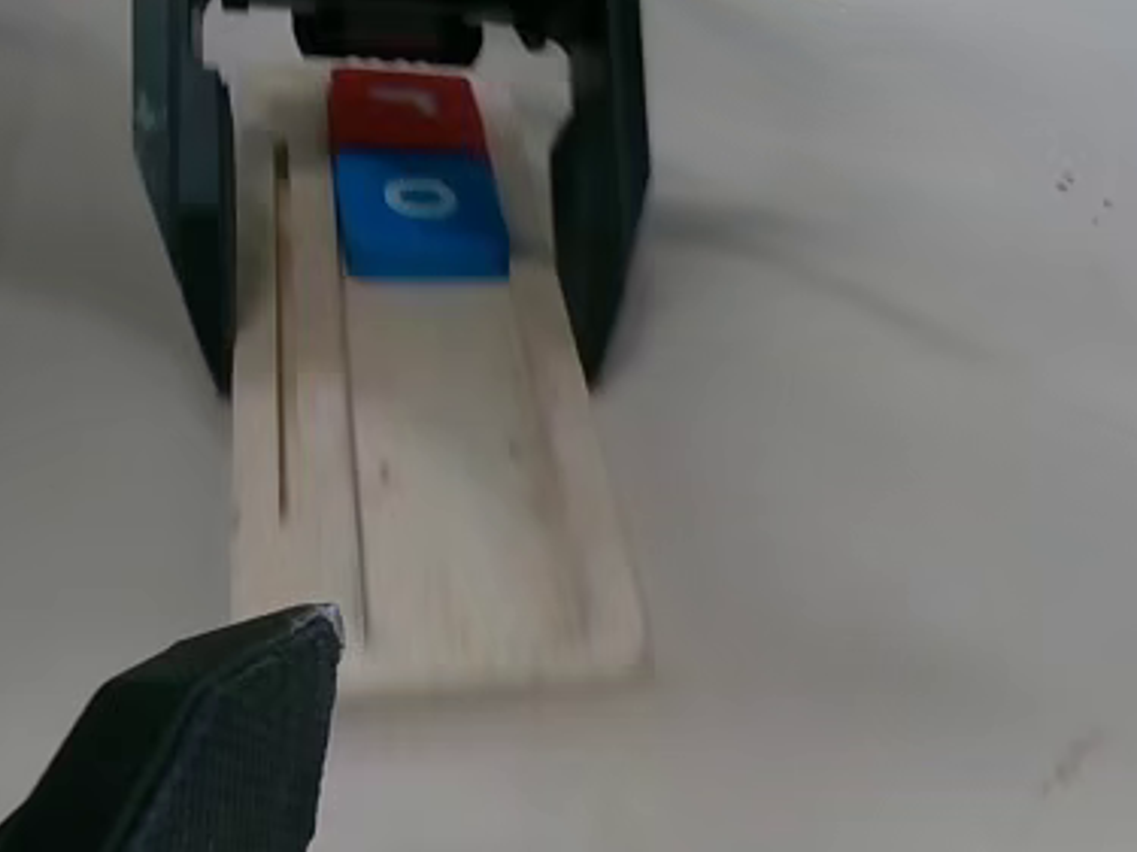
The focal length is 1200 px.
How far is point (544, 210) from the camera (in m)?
0.246
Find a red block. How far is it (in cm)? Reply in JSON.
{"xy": [383, 107], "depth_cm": 24.7}
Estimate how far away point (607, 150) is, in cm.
21.4
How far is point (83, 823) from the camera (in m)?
0.064
